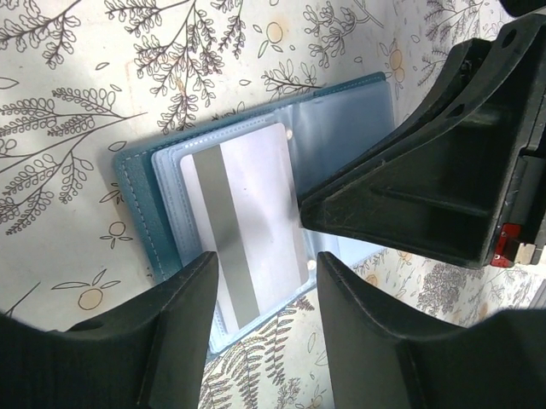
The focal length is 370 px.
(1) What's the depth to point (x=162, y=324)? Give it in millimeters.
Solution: 75mm
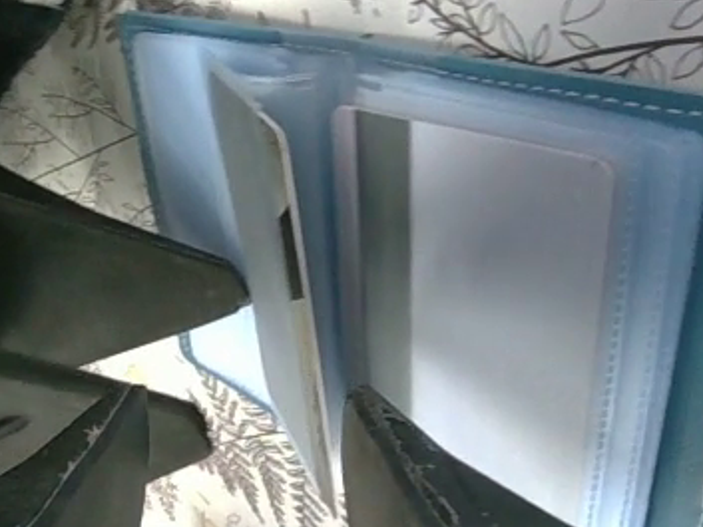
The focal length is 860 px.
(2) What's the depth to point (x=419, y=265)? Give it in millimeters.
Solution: 164mm
